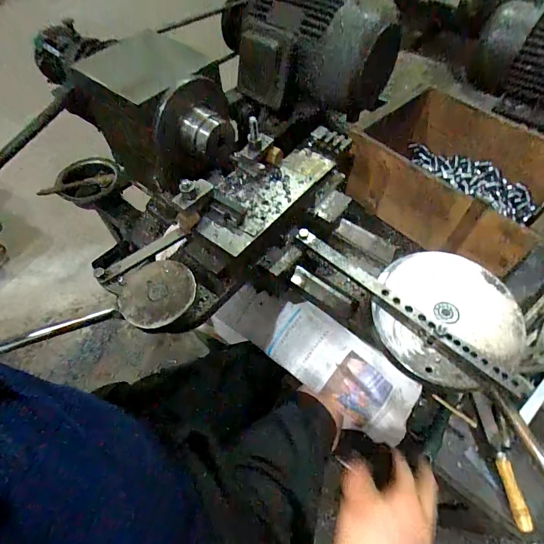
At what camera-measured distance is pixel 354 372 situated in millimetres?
539

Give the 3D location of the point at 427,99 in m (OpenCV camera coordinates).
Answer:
(0.292, -0.325, 0.663)

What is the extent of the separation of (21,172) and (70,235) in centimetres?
31.1

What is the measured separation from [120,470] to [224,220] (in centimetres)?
35.7

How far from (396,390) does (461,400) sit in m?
0.095

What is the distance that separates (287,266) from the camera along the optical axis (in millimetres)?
514

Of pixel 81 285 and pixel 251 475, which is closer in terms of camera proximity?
pixel 251 475

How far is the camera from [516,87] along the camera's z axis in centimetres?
69.0

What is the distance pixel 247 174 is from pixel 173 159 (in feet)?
0.475

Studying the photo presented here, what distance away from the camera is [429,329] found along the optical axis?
1.439 feet

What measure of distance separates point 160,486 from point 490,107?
0.892 metres

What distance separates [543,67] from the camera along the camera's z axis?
66.2 cm

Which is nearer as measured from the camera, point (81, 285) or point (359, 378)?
point (359, 378)

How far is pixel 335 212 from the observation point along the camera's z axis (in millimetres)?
565

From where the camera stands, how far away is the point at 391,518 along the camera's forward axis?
32.7 centimetres

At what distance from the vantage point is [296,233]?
0.524 meters

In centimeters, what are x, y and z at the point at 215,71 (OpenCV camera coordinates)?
(-8.4, -29.8, 52.5)

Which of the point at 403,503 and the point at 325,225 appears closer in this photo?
the point at 403,503

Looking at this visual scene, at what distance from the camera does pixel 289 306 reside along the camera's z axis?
604mm

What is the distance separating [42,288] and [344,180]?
160.9 centimetres

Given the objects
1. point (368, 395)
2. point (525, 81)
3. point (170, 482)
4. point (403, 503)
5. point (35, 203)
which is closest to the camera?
point (403, 503)

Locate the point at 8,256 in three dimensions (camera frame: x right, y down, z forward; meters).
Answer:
(-1.185, -0.068, 1.583)

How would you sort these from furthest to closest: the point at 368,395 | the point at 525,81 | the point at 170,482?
the point at 525,81
the point at 368,395
the point at 170,482
